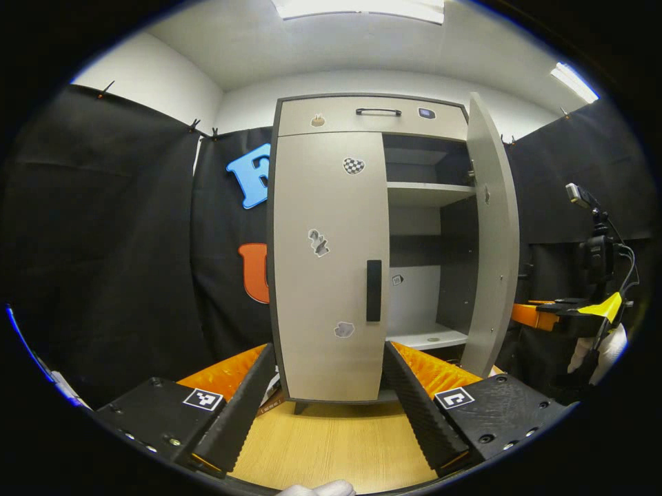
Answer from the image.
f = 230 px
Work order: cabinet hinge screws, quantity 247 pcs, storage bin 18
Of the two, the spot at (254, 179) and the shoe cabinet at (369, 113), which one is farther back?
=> The spot at (254, 179)
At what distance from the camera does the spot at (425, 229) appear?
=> Approximately 0.671 m
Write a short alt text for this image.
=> Gripper jaws in front of a cabinet with one door open and stickers on its front.
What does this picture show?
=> A wide-angle view shows a pale cabinet with its right door open, black sheeting on the walls around it, and two gripper jaws in the foreground.
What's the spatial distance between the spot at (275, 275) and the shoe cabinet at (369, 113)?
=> Approximately 0.464 m
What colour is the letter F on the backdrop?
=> The letter F is blue.
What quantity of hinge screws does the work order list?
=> The work order lists 247 pcs of hinge screws.
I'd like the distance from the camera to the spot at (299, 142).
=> Approximately 0.424 m
